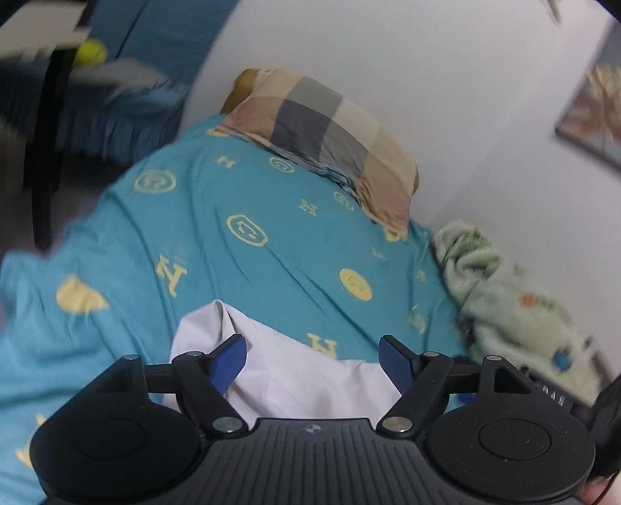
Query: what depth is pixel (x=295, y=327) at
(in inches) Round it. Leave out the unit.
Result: 14
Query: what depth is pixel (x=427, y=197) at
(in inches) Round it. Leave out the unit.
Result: 52
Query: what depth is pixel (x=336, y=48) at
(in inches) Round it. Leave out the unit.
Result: 35
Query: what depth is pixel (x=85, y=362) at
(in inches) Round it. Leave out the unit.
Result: 7
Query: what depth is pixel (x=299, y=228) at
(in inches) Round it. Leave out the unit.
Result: 21
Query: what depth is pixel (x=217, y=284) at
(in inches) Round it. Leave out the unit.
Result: 13
